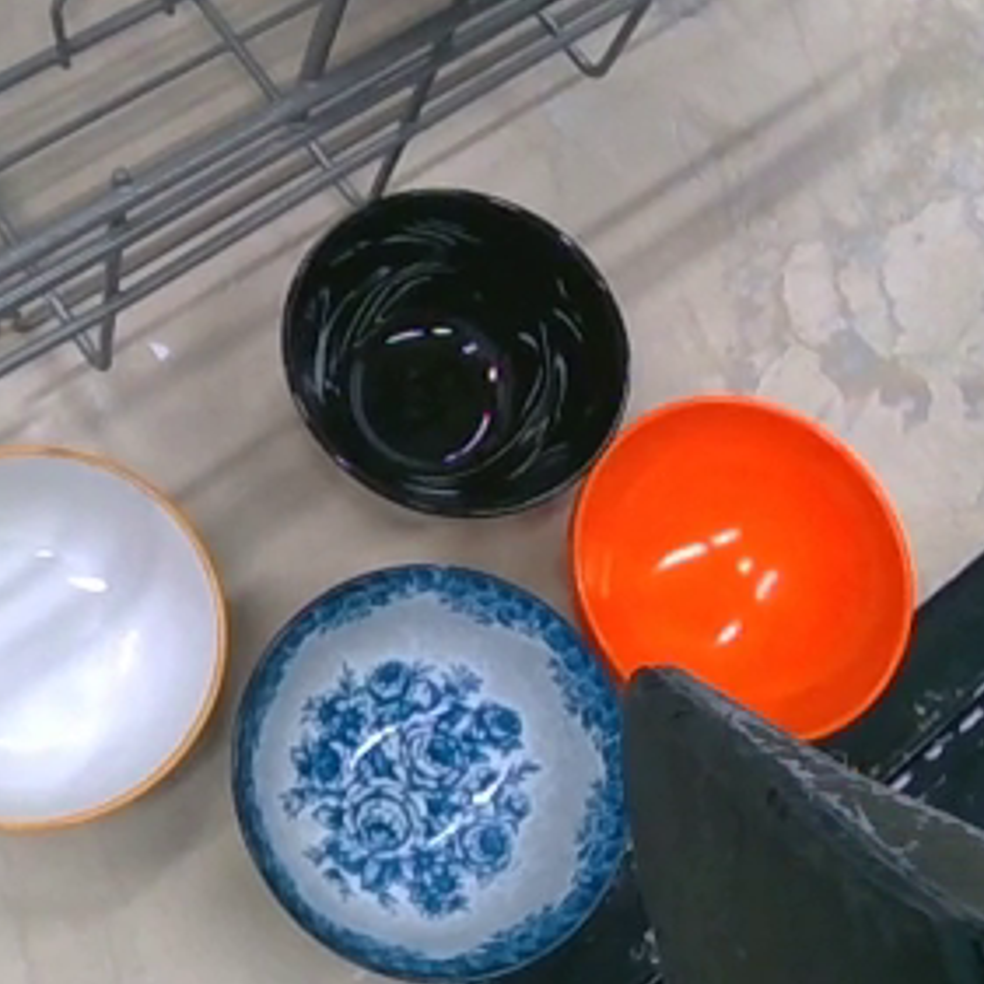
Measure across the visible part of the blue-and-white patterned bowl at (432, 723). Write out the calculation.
Real size ≈ 11.7 cm
Edges: (430, 569), (430, 978)
Size in pixels = 978 − 569 = 409 px
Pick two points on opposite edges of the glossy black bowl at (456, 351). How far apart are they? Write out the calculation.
Real size ≈ 11.0 cm
Edges: (332, 231), (575, 473)
Size in pixels = √((575 − 332)² + (473 − 231)²) = 343 px
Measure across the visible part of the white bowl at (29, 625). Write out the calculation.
Real size ≈ 11.1 cm
Edges: (29, 449), (29, 828)
Size in pixels = 828 − 449 = 379 px
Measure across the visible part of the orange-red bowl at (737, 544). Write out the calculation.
Real size ≈ 11.2 cm
Edges: (578, 500), (913, 614)
Size in pixels = √((913 − 578)² + (614 − 500)²) = 354 px
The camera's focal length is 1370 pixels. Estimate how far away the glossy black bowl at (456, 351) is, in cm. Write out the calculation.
Depth = focal length × real size ÷ size in pixels = 1370 × 11.0 ÷ 343 = 43.9 cm
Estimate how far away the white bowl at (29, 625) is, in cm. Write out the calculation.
Depth = focal length × real size ÷ size in pixels = 1370 × 11.1 ÷ 379 = 40.1 cm
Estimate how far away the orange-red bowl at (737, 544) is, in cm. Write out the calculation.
Depth = focal length × real size ÷ size in pixels = 1370 × 11.2 ÷ 354 = 43.3 cm
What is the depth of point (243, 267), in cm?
49.4
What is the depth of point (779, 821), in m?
0.102
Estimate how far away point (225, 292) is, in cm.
48.9
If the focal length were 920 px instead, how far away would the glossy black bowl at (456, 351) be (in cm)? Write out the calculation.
Depth = focal length × real size ÷ size in pixels = 920 × 11.0 ÷ 343 = 29.5 cm
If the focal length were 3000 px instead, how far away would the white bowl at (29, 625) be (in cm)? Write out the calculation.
Depth = focal length × real size ÷ size in pixels = 3000 × 11.1 ÷ 379 = 87.9 cm
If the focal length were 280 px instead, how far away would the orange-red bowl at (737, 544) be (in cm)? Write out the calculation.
Depth = focal length × real size ÷ size in pixels = 280 × 11.2 ÷ 354 = 8.9 cm
